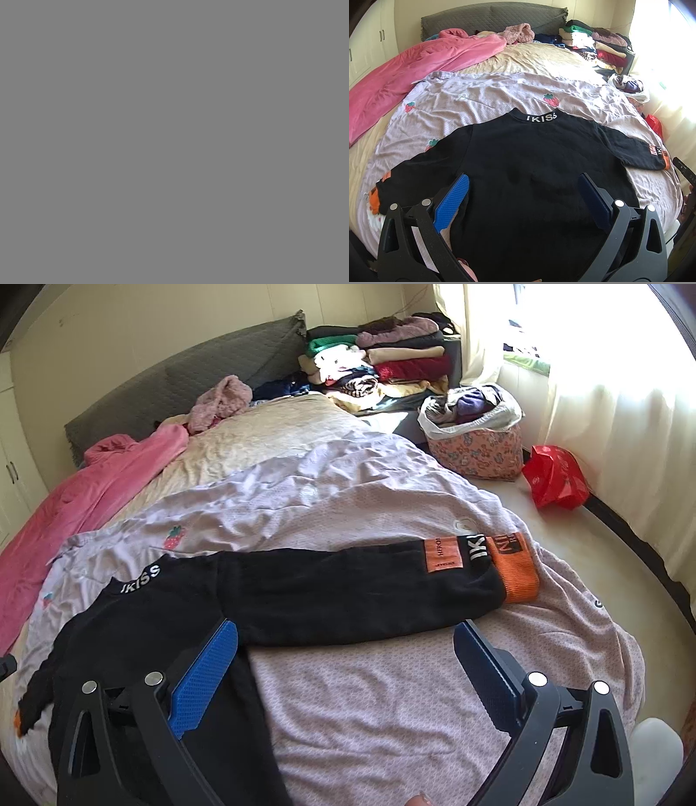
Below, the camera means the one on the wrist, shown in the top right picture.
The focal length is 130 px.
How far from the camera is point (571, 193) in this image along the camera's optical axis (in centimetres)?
24.5

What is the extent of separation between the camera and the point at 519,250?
0.551 feet

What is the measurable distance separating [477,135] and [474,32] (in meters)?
1.852

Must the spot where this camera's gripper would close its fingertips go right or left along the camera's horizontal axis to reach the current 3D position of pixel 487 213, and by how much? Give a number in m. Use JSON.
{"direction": "left", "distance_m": 0.061}

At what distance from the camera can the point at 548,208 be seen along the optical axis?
0.221 meters

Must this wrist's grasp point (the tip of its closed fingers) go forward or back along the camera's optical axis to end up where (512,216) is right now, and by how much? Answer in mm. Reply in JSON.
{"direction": "forward", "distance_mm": 76}

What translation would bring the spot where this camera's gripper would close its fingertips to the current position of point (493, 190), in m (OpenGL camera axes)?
(-0.054, -0.064, -0.106)

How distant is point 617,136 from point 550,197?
0.310 meters

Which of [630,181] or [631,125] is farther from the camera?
[631,125]

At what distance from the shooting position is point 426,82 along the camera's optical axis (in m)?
0.510

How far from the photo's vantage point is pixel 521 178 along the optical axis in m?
0.260

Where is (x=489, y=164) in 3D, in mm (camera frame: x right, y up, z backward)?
(-69, -55, -271)

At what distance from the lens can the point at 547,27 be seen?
137.2 cm

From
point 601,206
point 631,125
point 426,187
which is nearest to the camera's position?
point 601,206

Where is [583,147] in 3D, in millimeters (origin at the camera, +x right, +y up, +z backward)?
(161, -23, -325)

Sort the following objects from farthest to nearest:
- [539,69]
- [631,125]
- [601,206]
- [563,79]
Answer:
[539,69] → [563,79] → [631,125] → [601,206]

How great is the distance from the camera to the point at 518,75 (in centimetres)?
54.9

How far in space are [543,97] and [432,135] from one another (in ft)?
1.268

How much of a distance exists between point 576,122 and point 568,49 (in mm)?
1377

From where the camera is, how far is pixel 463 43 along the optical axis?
2.256ft

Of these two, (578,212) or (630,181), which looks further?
(630,181)

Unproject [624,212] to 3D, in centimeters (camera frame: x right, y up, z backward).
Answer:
(5.9, -4.4, -5.2)

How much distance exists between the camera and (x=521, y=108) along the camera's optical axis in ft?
1.332

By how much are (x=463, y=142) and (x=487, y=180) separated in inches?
4.42

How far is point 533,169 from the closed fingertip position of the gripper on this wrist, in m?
0.150

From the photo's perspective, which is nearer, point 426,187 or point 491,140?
point 426,187

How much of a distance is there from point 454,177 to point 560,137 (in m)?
0.271
